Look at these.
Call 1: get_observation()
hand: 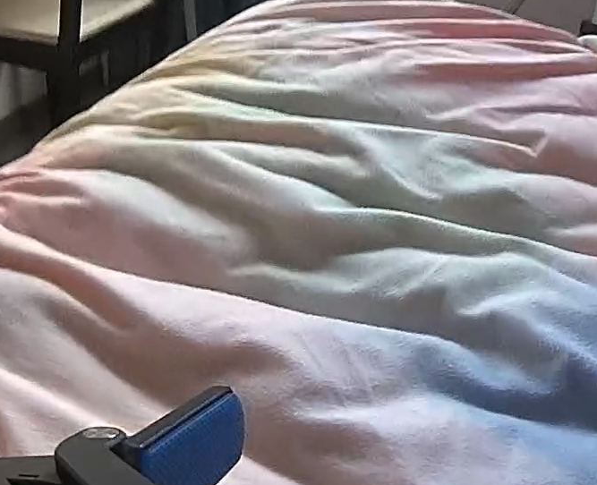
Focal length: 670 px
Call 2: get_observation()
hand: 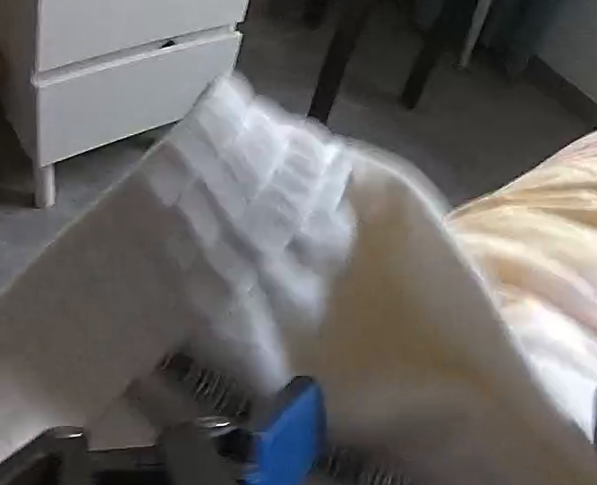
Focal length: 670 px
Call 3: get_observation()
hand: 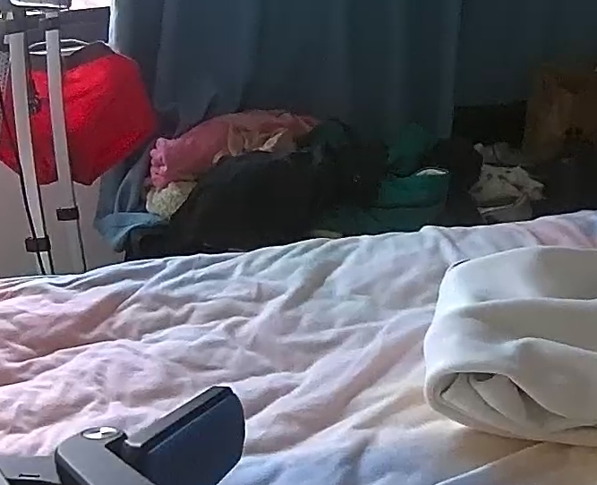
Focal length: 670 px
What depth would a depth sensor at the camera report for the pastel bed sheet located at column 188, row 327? Approximately 67.8 centimetres.
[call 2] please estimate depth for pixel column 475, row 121 It's about 153.3 centimetres away.
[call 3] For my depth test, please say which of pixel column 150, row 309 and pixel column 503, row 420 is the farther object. Pixel column 150, row 309, it's more distant.
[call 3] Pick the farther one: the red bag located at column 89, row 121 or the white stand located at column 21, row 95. The red bag is further away.
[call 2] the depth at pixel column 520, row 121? About 157.8 centimetres.
